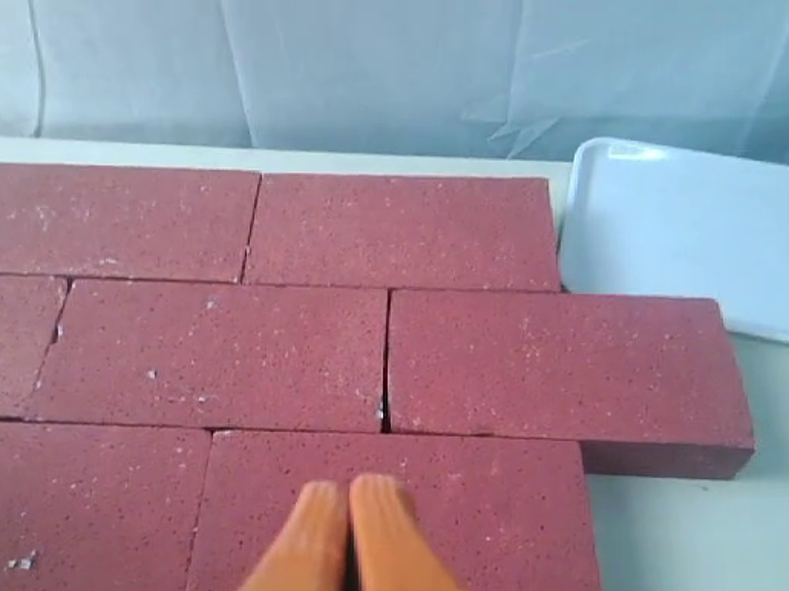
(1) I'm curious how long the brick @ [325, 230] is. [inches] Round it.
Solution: 9 inches, roughly.
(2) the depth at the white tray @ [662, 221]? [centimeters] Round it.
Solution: Around 66 centimeters.
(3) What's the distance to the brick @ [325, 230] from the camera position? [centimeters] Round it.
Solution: Approximately 60 centimeters.
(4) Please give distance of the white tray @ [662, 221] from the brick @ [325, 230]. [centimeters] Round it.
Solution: Roughly 30 centimeters in a straight line.
